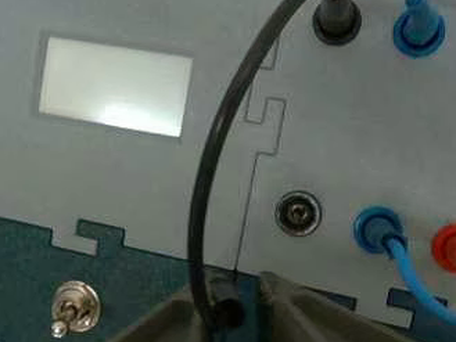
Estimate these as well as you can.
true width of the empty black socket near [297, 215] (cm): 1.3
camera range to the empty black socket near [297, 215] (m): 0.174
